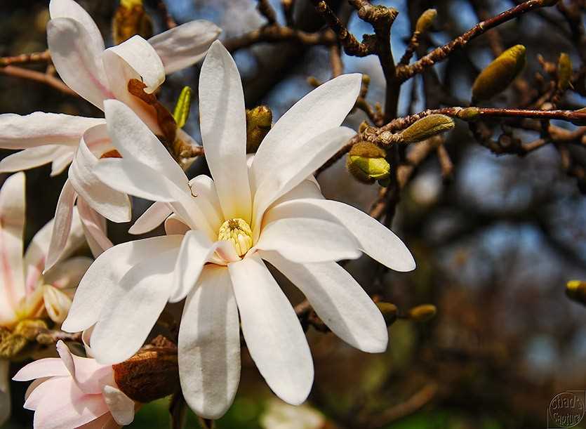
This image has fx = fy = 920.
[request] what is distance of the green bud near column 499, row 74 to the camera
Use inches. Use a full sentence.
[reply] The camera is separated from the green bud near column 499, row 74 by 11.2 in.
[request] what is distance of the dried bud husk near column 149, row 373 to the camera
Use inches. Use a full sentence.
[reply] The camera is separated from the dried bud husk near column 149, row 373 by 10.5 in.
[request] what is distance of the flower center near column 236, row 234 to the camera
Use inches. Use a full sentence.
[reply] The camera is separated from the flower center near column 236, row 234 by 10.2 in.
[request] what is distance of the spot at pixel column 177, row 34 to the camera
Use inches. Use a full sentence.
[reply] The camera is separated from the spot at pixel column 177, row 34 by 11.3 in.
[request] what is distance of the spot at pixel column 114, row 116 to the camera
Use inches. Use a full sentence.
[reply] The camera is separated from the spot at pixel column 114, row 116 by 9.2 in.
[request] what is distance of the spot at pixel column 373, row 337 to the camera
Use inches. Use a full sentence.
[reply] The camera is separated from the spot at pixel column 373, row 337 by 9.2 in.
